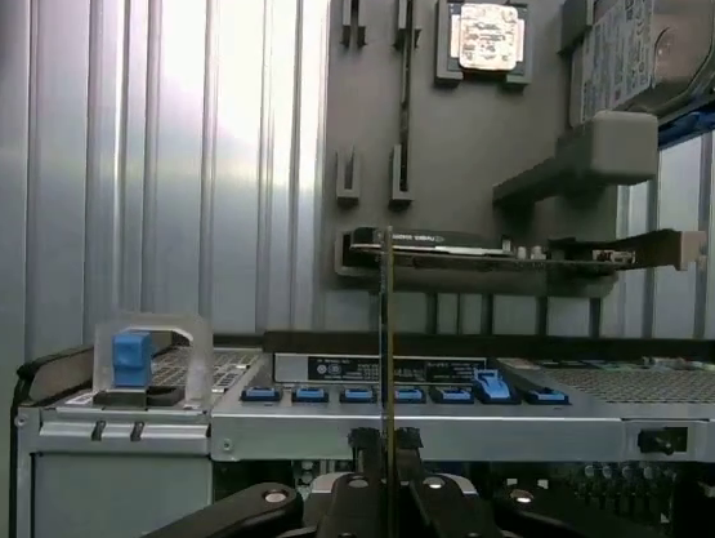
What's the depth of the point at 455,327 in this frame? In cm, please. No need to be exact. 36
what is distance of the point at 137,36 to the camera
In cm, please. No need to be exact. 35
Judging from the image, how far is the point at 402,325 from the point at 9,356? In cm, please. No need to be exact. 27
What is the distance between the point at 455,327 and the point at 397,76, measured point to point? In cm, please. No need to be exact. 18
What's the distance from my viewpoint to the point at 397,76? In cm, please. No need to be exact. 35
